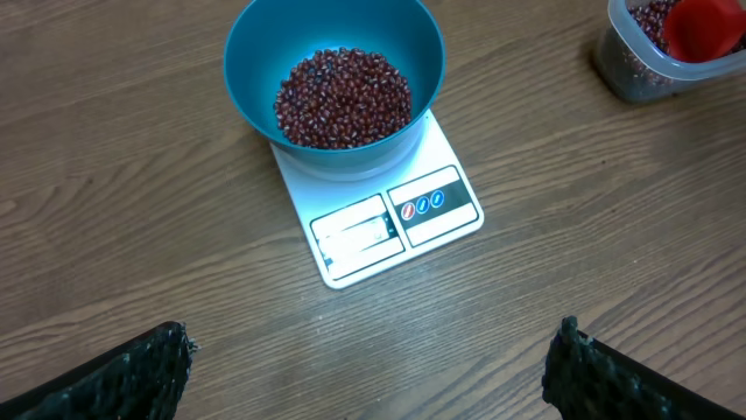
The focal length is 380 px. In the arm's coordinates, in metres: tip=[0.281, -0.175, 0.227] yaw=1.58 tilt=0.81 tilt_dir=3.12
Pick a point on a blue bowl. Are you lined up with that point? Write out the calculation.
Blue bowl: at (283, 29)
Going straight down, the gripper lands at: (363, 349)
Gap right in the picture: about -0.075 m
Gap up in the picture: about 0.261 m
Picture right, in the arm's axes = (cos(yaw), sin(yaw)) = (cos(1.58), sin(1.58)) = (-0.009, 1.000)
Picture up, in the arm's axes = (-sin(yaw), cos(yaw)) = (-1.000, -0.009)
Move = gap right * picture right + gap up * picture up = -0.075 * (-0.009, 1.000) + 0.261 * (-1.000, -0.009) = (-0.260, -0.077) m
New position = tip + move = (0.281, -0.175) + (-0.260, -0.077) = (0.021, -0.252) m
Distance to move = sqrt((-0.260)^2 + (-0.077)^2) = 0.271 m
Lined up (within 0.02 m)? 0.271 >= 0.02, so no
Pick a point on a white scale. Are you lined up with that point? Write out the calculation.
White scale: at (385, 211)
Going straight down, the gripper lands at: (363, 349)
Gap right in the picture: about 0.017 m
Gap up in the picture: about 0.114 m
Picture right, in the arm's axes = (cos(yaw), sin(yaw)) = (cos(1.58), sin(1.58)) = (-0.009, 1.000)
Picture up, in the arm's axes = (-sin(yaw), cos(yaw)) = (-1.000, -0.009)
Move = gap right * picture right + gap up * picture up = 0.017 * (-0.009, 1.000) + 0.114 * (-1.000, -0.009) = (-0.114, 0.016) m
New position = tip + move = (0.281, -0.175) + (-0.114, 0.016) = (0.167, -0.159) m
Distance to move = sqrt((-0.114)^2 + 0.016^2) = 0.115 m
Lined up (within 0.02 m)? 0.115 >= 0.02, so no
